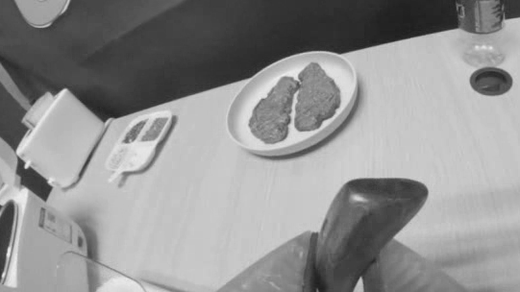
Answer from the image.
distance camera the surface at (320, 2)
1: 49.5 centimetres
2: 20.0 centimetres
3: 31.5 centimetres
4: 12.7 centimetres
1

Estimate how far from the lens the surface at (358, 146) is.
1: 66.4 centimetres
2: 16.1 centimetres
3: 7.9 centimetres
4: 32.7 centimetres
4

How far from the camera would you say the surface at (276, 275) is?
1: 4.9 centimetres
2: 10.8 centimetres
2

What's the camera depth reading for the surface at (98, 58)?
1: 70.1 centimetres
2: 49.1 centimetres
1

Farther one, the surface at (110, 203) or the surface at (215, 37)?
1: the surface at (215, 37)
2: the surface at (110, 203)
1

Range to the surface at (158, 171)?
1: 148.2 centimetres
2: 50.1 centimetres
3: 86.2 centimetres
2

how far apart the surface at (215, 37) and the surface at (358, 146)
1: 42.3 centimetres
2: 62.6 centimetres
1

